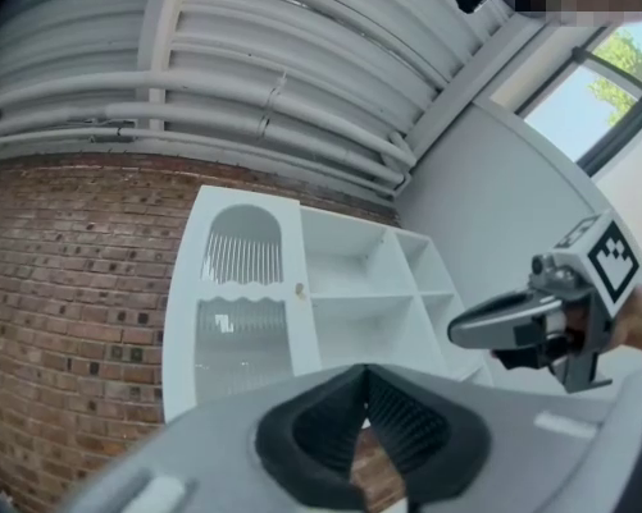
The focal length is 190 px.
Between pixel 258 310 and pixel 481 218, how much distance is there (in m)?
1.274

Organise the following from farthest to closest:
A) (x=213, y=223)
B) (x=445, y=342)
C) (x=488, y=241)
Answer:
1. (x=488, y=241)
2. (x=445, y=342)
3. (x=213, y=223)

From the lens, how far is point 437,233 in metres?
1.223

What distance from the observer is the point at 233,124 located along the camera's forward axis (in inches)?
36.30

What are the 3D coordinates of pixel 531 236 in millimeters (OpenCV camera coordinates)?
(1071, -132, 652)

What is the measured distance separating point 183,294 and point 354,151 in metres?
1.300

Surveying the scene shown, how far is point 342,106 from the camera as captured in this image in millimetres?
1235

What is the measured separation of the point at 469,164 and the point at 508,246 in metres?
0.623

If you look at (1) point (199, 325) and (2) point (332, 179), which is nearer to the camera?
(1) point (199, 325)

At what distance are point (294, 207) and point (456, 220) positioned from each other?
1.086 meters

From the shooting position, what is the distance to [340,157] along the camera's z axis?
1.154 meters

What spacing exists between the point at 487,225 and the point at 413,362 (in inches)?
36.31

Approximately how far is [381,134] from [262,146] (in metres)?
0.972

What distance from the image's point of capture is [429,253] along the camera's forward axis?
3.040 feet

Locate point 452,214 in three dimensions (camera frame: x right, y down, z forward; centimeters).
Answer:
(88.4, -30.5, 111.7)

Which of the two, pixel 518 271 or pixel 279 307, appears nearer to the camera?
pixel 279 307

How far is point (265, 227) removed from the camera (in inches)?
22.12

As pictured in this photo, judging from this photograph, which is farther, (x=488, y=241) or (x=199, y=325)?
(x=488, y=241)

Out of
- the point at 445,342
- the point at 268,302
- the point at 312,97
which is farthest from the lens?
the point at 312,97

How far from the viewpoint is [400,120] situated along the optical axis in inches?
51.69

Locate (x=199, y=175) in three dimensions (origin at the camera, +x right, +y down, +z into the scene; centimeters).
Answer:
(-69.9, -45.9, 100.7)

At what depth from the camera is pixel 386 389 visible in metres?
0.080

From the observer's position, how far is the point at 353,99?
1175mm
